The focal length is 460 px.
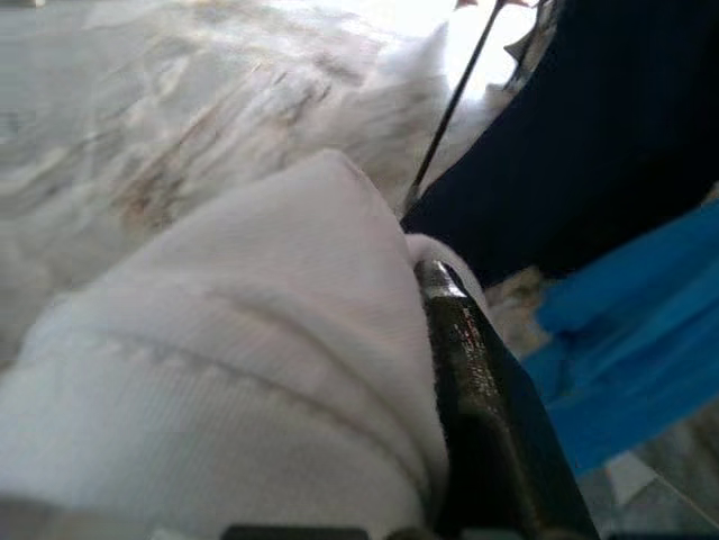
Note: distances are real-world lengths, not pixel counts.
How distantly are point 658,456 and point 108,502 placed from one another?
1.071 metres

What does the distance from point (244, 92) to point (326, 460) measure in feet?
4.515

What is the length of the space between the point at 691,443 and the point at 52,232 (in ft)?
4.407

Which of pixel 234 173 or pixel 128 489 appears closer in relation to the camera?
pixel 128 489

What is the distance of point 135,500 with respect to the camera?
6.3 cm

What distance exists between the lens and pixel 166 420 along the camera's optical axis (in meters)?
0.066

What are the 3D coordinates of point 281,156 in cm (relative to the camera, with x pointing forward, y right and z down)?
(116.3, -19.5, -27.2)

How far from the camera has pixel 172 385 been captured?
0.068m

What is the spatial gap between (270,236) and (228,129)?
4.000 feet

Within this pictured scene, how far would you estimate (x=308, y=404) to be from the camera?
70mm

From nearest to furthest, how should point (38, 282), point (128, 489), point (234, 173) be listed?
point (128, 489), point (38, 282), point (234, 173)

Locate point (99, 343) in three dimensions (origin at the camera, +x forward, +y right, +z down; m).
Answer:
(0.073, -0.041, 0.013)

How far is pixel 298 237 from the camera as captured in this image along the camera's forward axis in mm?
70

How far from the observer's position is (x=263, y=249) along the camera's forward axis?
6.9cm

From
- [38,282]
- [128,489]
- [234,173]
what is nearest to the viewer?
[128,489]

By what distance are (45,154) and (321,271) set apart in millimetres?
1231

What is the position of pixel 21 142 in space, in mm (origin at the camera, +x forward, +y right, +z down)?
(1056, -775, -281)

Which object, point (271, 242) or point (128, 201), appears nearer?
point (271, 242)

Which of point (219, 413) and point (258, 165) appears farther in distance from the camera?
point (258, 165)

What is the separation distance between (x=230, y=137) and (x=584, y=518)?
122.2 cm

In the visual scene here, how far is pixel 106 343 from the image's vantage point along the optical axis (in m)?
0.073

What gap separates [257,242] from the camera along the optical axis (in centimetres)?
6.9

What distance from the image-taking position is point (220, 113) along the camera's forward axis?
4.033 ft
